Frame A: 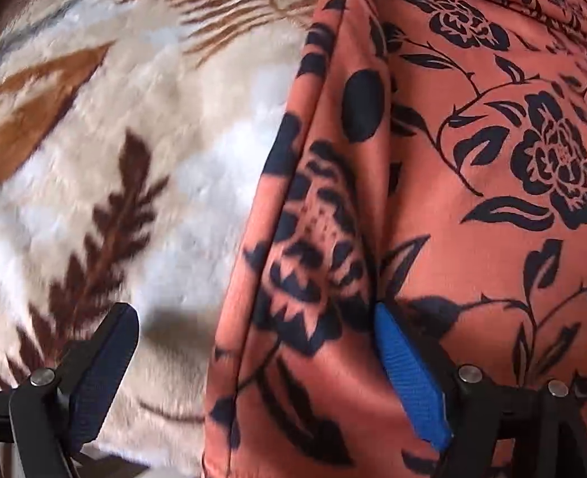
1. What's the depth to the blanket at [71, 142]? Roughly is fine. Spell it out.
one hundred forty-two millimetres
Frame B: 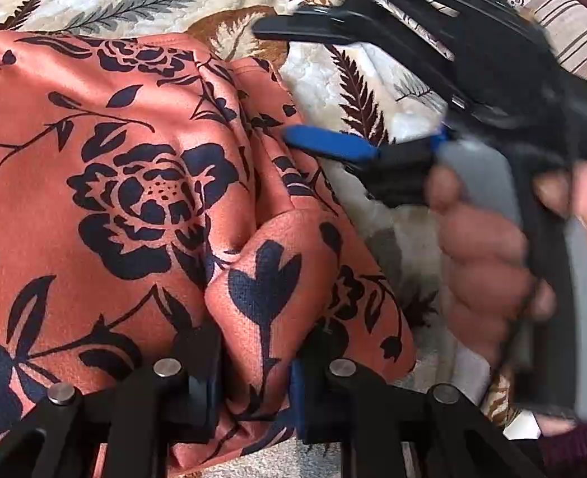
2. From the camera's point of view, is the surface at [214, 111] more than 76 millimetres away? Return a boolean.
true
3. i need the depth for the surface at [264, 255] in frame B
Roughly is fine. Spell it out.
ninety-three millimetres
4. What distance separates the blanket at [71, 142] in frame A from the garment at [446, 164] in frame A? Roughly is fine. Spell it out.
one hundred seventy-eight millimetres
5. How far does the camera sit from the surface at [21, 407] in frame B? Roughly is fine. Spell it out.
sixty-five millimetres
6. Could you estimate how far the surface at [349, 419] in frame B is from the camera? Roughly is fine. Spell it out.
sixty-six millimetres
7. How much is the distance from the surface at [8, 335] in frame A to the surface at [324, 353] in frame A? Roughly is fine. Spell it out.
one hundred forty-four millimetres
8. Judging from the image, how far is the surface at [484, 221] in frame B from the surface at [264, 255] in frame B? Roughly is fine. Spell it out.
eighty-six millimetres
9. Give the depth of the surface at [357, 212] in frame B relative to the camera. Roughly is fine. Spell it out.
two hundred forty-five millimetres
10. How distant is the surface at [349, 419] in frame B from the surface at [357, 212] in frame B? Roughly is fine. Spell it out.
one hundred ninety-one millimetres
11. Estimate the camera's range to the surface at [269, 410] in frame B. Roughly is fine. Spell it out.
eighty-nine millimetres
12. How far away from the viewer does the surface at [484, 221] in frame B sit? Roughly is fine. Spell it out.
one hundred seventeen millimetres
